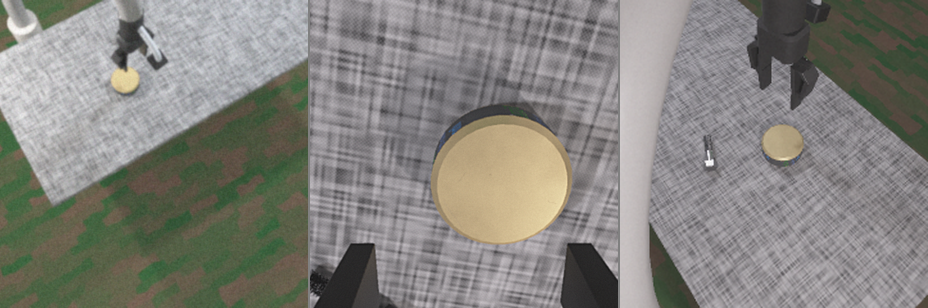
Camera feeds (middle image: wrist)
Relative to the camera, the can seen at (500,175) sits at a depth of 0.224 m.
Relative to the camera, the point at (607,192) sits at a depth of 0.269 m.
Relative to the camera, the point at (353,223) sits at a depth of 0.273 m.
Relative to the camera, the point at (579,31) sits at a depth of 0.232 m.
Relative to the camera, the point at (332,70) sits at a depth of 0.236 m.
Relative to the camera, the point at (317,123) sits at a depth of 0.247 m.
